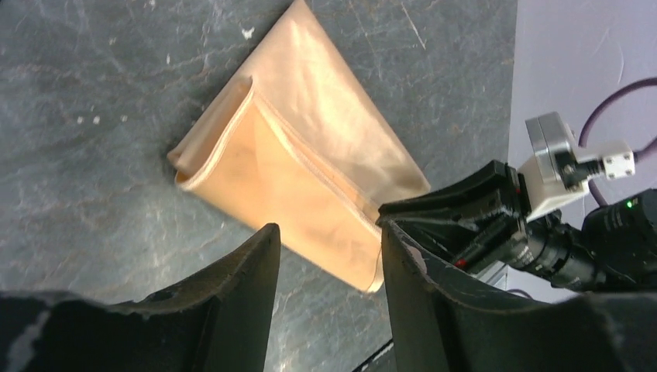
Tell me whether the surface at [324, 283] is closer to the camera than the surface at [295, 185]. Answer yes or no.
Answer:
no
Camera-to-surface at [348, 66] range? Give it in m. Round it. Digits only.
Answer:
0.32
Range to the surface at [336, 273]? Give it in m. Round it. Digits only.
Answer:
0.33
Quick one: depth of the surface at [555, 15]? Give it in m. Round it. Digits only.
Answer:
0.62
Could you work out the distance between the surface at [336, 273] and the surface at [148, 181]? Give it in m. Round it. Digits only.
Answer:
0.19
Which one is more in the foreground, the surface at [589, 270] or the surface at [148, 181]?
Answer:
surface at [148, 181]
